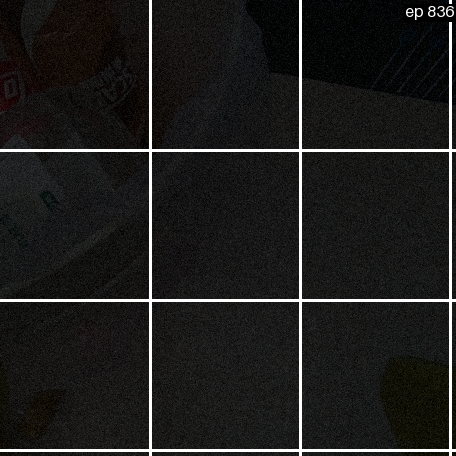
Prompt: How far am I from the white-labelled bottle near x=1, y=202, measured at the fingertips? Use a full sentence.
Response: The white-labelled bottle near x=1, y=202 sits 126 millimeters from the gripper's fingertips.

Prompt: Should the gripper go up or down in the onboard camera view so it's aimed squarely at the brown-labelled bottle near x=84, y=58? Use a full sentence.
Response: To point right at the brown-labelled bottle near x=84, y=58, the image-frame shift for the gripper is up.

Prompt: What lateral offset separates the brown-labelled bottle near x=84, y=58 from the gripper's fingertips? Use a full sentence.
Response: The left/right displacement of the brown-labelled bottle near x=84, y=58 relative to the tool tip is 53 millimeters left.

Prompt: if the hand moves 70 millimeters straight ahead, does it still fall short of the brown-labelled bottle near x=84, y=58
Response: yes

